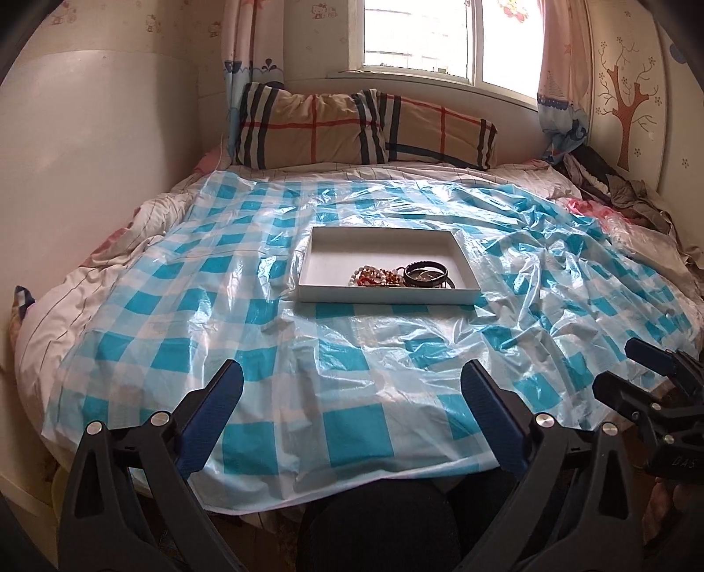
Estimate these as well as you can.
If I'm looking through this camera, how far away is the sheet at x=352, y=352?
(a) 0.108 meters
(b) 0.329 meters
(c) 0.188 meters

(b) 0.329 meters

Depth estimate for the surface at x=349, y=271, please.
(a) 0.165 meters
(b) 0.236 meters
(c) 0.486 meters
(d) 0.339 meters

(c) 0.486 meters

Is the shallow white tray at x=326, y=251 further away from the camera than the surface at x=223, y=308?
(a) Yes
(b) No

(a) Yes

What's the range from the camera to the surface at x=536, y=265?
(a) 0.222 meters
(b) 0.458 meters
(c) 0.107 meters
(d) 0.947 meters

(b) 0.458 meters

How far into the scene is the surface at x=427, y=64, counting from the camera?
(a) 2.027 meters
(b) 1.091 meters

(b) 1.091 meters

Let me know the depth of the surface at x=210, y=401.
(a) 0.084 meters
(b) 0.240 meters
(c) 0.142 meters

(a) 0.084 meters

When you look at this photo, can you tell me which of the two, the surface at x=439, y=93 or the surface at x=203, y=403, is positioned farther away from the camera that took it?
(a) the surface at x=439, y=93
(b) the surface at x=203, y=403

(a) the surface at x=439, y=93

